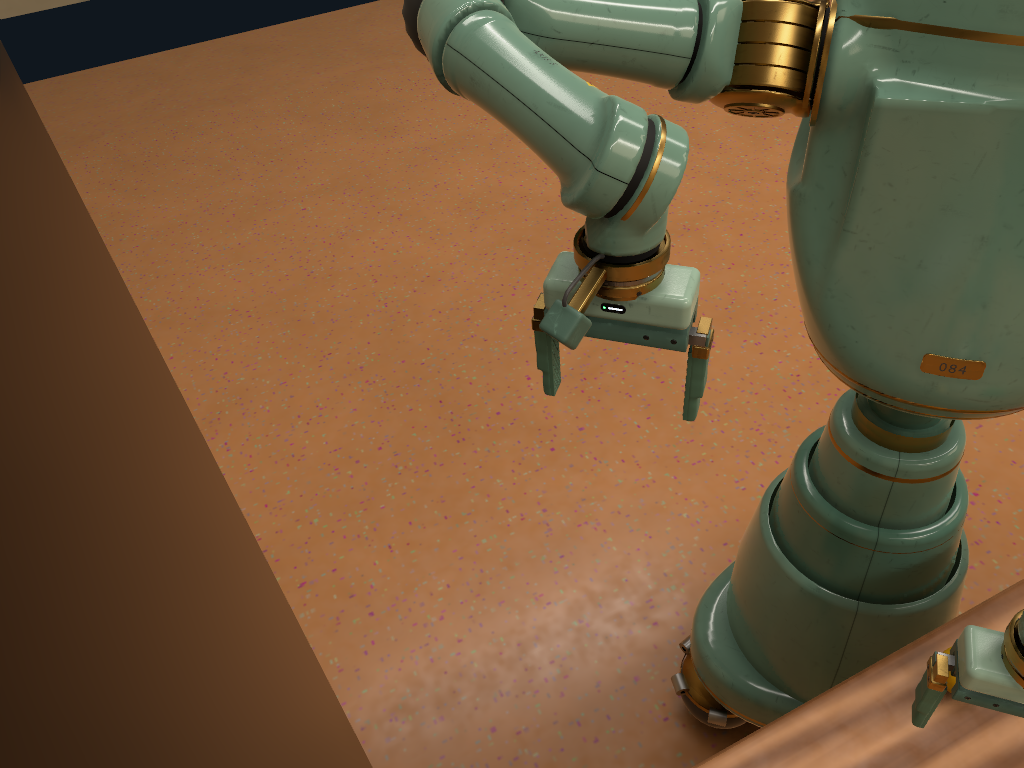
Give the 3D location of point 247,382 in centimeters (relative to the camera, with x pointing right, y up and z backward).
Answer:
(-82.0, 0.5, -245.7)

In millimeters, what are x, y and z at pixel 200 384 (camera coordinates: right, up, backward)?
(-971, -2, -2469)

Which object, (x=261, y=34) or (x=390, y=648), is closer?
(x=390, y=648)

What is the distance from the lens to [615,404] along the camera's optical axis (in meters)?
2.253

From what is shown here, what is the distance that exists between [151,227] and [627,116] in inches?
123.92

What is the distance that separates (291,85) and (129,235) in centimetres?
144.3

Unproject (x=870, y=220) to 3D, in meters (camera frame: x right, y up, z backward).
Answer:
(0.359, 0.164, -0.794)

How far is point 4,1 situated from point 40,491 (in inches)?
265.30

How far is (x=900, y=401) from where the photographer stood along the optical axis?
0.899m

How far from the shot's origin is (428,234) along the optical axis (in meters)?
2.993

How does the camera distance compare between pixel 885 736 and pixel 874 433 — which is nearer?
pixel 885 736

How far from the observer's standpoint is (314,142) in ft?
11.975

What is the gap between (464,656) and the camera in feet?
5.675

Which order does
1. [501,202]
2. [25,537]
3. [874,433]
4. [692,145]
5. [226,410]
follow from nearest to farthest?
[25,537]
[874,433]
[226,410]
[501,202]
[692,145]

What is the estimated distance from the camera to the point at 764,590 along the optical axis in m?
1.279

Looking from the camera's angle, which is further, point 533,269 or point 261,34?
point 261,34

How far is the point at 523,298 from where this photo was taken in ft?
8.702

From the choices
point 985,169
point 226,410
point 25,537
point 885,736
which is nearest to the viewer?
point 25,537

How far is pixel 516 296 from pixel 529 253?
255 millimetres

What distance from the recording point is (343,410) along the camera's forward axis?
232.9cm

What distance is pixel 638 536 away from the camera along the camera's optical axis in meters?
1.920

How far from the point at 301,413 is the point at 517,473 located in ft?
2.278

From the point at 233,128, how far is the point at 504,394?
7.808 ft
